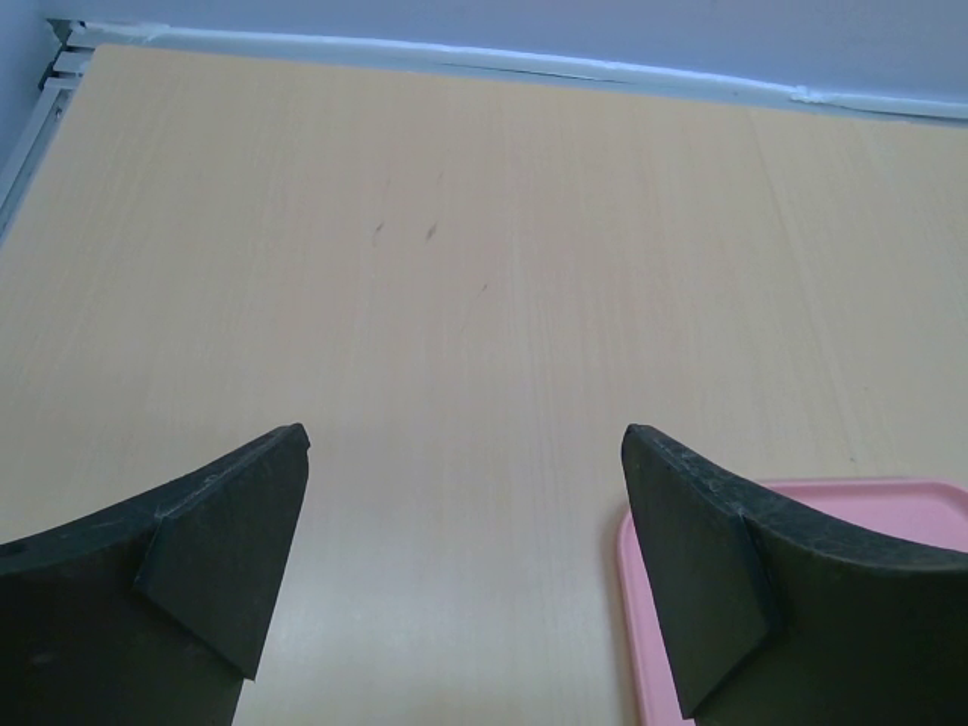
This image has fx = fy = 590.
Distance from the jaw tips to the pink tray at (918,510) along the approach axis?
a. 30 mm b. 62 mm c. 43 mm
b.
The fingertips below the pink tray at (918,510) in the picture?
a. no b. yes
a.
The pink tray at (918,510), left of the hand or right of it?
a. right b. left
a.
